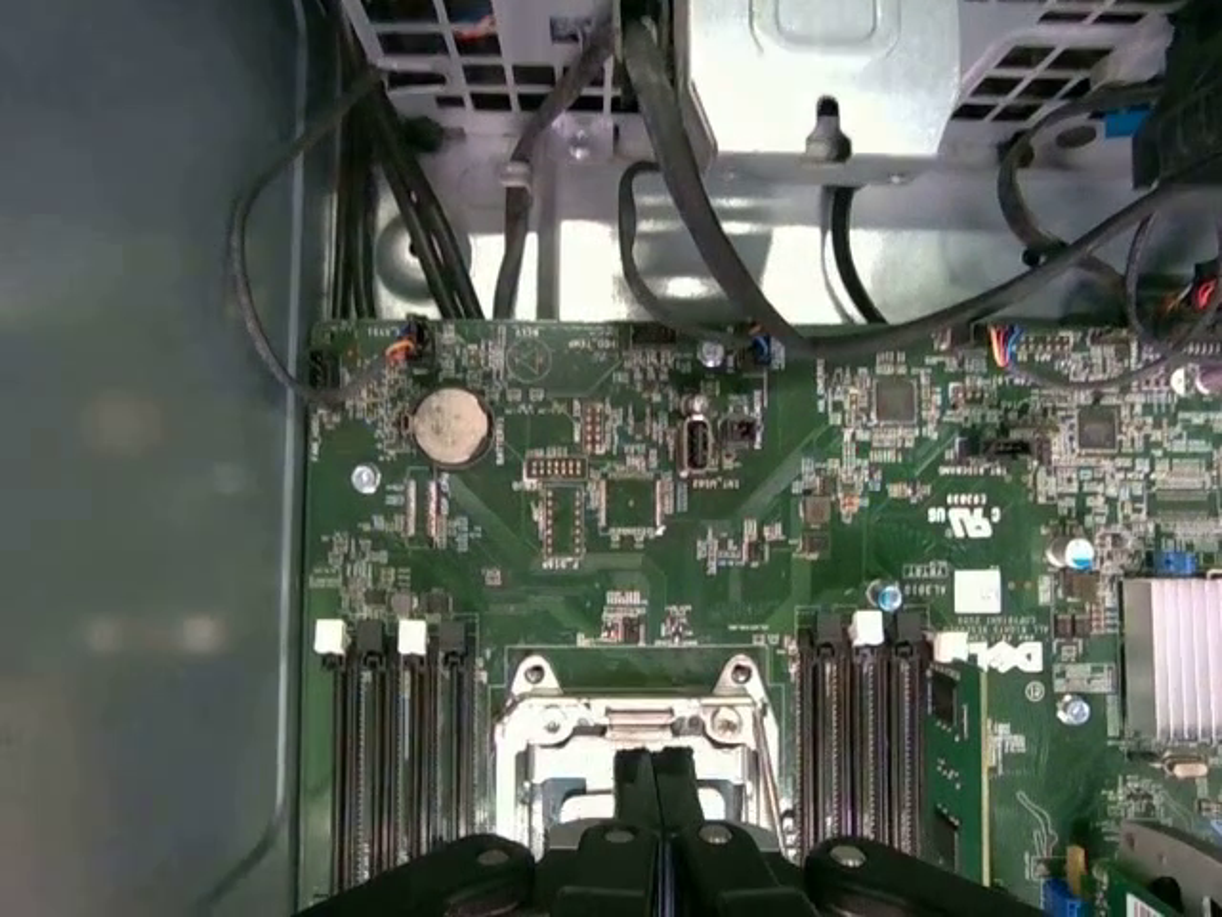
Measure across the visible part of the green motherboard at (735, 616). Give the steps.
Physical size ≈ 22.8 cm
Opposite edges: (306, 611), (1123, 621)
Apparent size = √((1123 - 306)² + (621 - 611)²) = 817 px
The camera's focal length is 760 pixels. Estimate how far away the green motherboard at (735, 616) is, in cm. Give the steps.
Distance = focal length × physical size / apparent size = 760 × 22.8 / 817 = 21.2 cm
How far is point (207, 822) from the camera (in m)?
0.159
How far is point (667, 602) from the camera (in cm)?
20.8
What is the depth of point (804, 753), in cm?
20.4
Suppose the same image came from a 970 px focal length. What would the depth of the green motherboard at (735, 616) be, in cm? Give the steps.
Distance = focal length × physical size / apparent size = 970 × 22.8 / 817 = 27.1 cm
